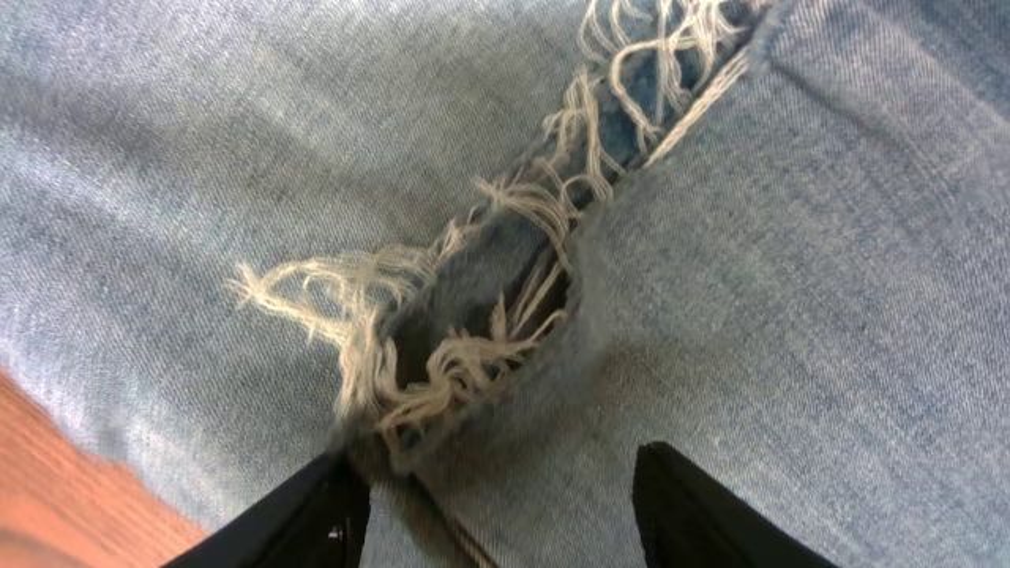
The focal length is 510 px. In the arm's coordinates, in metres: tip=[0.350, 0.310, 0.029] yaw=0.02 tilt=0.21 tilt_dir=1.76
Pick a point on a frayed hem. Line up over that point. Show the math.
Frayed hem: pixel (475, 322)
Spot straight below the gripper: (504, 405)
Offset right in the picture ≈ -0.007 m
Offset up in the picture ≈ 0.020 m
Picture right, in the arm's axes = (cos(yaw), sin(yaw)) = (cos(0.02), sin(0.02)) = (1.000, 0.020)
Picture up, in the arm's axes = (-sin(yaw), cos(yaw)) = (-0.020, 1.000)
Move = offset right * picture right + offset up * picture up = -0.007 * (1.000, 0.020) + 0.020 * (-0.020, 1.000) = (-0.007, 0.020) m
New position = tip + move = (0.350, 0.310) + (-0.007, 0.020) = (0.343, 0.330) m
Distance to move = sqrt((-0.007)^2 + 0.020^2) = 0.021 m
Lined up to begin with (within 0.02 m)? 0.021 >= 0.02, so no
